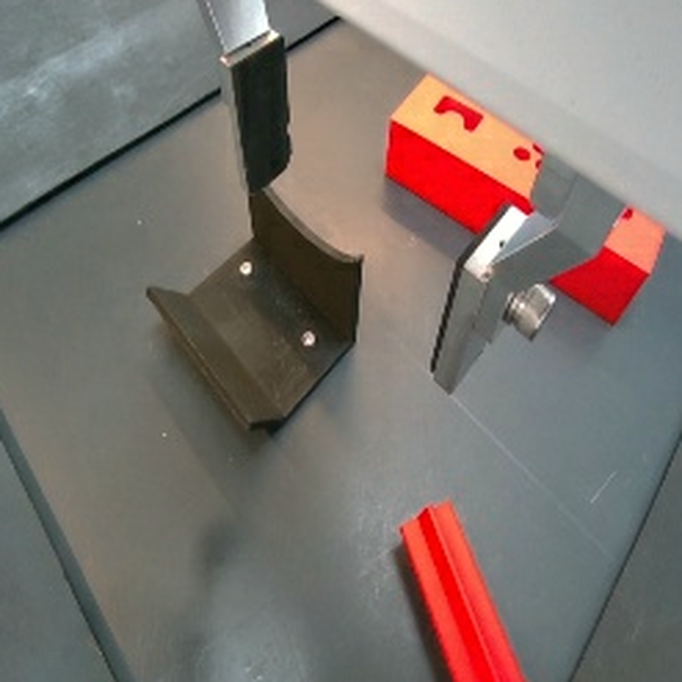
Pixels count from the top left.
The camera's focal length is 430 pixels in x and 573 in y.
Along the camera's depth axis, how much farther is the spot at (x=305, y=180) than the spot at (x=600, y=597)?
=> Close to 0.156 meters.
